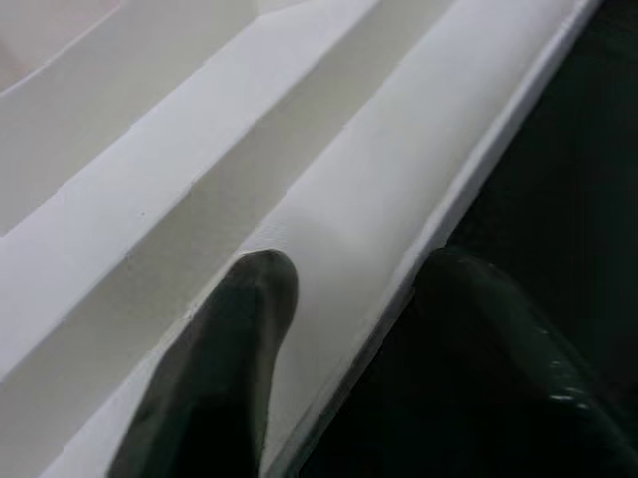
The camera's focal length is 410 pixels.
What's the depth to the point at <571, 358>? Measure in metres.
Answer:
Close to 0.074 m.
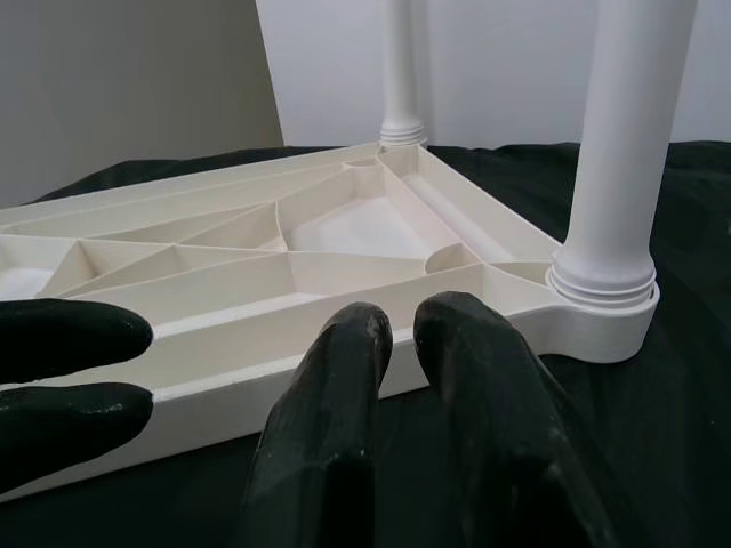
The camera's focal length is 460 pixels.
What's the depth to the point at <50, 218>? Measure in metres.
Answer:
Close to 0.374 m.
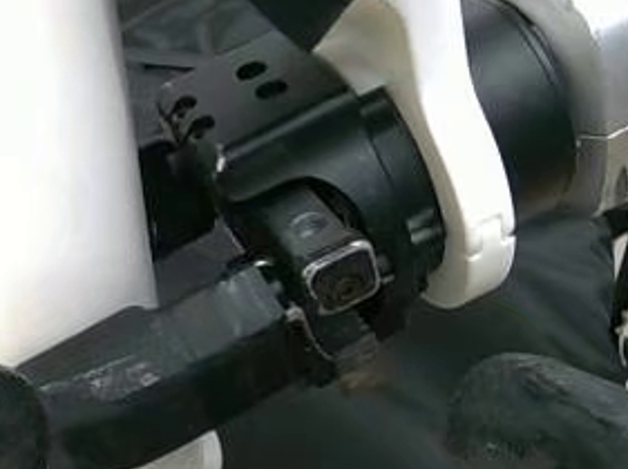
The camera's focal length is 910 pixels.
What's the depth to the point at <349, 360>? Measure in metres.
Answer:
Close to 0.153 m.
